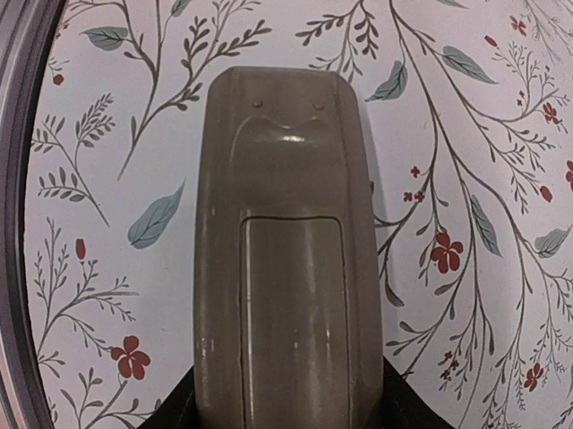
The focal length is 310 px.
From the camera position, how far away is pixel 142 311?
103mm

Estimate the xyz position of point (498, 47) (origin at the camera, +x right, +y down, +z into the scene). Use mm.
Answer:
(110, -86, 118)

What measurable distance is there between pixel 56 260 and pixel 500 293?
0.191 meters

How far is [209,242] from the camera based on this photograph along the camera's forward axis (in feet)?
0.244

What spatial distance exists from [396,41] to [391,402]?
0.136m

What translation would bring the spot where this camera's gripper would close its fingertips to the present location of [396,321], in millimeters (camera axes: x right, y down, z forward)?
(39, -12, 11)

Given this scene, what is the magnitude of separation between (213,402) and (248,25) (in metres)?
0.140

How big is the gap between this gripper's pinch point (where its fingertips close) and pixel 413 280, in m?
0.054

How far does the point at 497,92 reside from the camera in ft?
0.376

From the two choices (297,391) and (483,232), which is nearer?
(297,391)

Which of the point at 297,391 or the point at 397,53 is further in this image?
the point at 397,53

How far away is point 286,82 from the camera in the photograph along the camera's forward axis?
0.279 feet

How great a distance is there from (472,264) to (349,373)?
0.072m

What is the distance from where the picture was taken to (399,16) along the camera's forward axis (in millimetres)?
118

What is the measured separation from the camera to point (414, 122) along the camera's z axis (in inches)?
4.41

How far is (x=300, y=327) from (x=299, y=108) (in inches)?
2.29

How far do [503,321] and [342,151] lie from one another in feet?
0.341

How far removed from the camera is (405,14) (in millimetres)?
118

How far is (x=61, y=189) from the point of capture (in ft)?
0.354

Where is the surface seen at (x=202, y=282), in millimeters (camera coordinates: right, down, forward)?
(-21, 17, 72)

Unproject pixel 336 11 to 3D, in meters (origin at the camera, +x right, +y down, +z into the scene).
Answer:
(0.022, -0.092, 0.117)

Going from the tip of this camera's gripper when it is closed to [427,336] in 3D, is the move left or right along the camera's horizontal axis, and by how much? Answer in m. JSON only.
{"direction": "right", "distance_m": 0.053}

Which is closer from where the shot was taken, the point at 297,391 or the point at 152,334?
the point at 297,391

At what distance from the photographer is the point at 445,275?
0.106 m

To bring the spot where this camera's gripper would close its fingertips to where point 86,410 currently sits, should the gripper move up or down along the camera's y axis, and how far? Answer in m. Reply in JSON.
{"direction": "down", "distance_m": 0.038}
